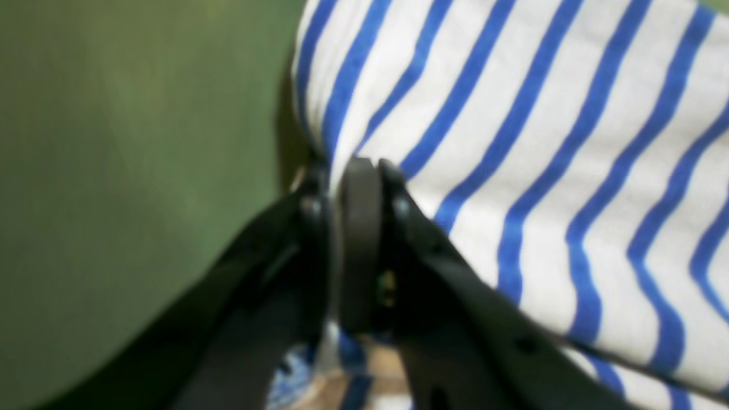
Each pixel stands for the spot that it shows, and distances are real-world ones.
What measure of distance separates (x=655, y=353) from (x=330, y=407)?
0.104 m

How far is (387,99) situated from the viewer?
0.426 feet

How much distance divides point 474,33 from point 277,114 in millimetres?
70

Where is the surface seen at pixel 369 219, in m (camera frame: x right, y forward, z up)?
(0.001, 0.099, -0.004)

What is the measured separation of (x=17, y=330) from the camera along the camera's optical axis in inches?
4.67

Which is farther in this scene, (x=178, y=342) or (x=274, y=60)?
(x=274, y=60)

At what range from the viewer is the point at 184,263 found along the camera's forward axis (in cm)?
12.5

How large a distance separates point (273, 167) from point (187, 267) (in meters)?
0.041

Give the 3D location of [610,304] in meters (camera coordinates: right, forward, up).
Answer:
(0.077, 0.135, -0.032)

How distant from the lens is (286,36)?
138 mm

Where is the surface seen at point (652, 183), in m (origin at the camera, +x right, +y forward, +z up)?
(0.099, 0.149, 0.008)

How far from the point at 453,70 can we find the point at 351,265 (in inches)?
2.95

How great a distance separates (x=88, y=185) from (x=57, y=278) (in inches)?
1.18

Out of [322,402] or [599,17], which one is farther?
[599,17]

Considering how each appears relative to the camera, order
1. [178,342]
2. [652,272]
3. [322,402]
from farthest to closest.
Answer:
[652,272] > [322,402] > [178,342]

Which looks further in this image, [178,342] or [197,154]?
[197,154]

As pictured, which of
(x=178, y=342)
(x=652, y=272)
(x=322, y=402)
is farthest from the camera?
(x=652, y=272)

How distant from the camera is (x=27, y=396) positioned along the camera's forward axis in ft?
0.381

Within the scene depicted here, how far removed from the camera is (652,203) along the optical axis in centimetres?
14.9

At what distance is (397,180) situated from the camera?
10.5 centimetres

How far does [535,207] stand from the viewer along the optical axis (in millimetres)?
136

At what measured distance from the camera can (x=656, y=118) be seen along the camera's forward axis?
0.149m

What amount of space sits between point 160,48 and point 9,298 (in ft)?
0.299
